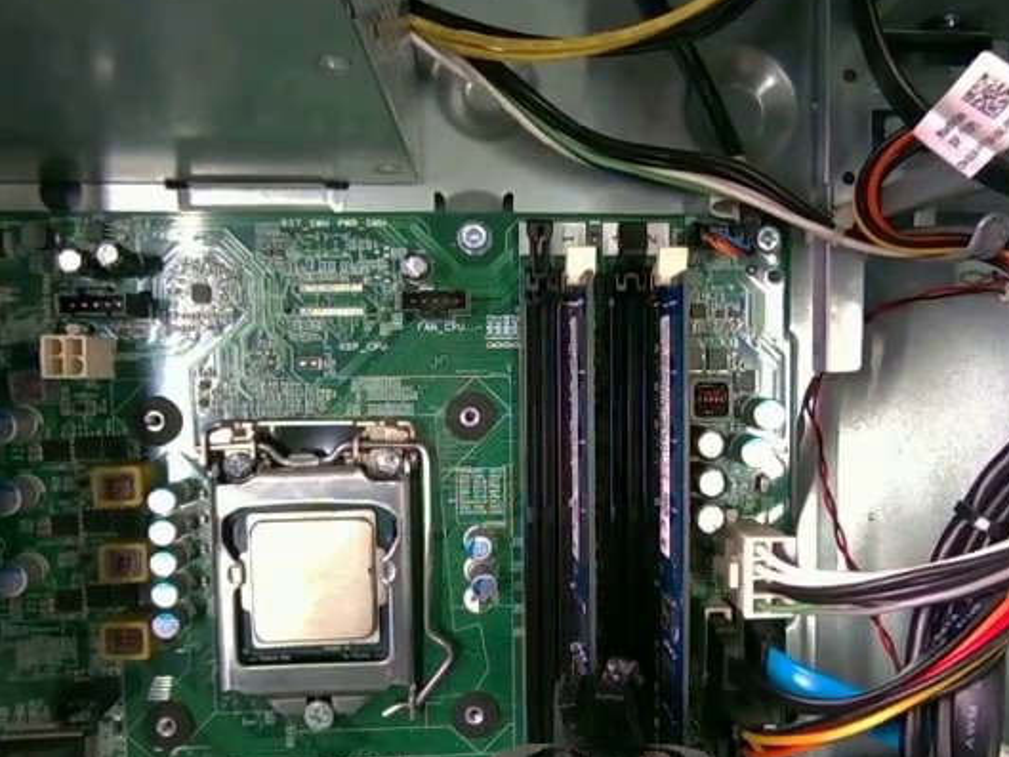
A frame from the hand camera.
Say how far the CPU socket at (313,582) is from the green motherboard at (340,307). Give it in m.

0.066

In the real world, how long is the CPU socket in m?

0.067

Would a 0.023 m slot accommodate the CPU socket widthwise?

no

